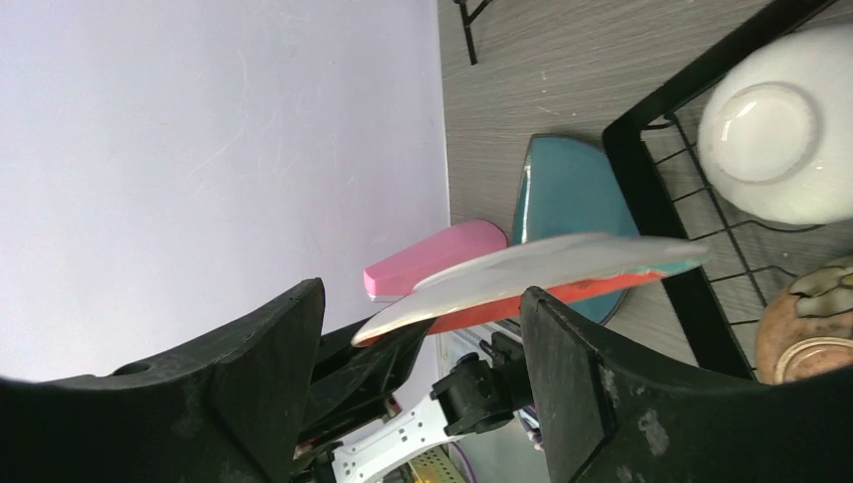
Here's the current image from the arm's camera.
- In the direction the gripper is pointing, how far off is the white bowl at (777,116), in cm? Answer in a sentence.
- The remaining forward travel before the fingers are even with the white bowl at (777,116) is 11.8 cm.
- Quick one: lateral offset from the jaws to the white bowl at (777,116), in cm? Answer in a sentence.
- The side offset from the fingertips to the white bowl at (777,116) works out to 18.9 cm right.
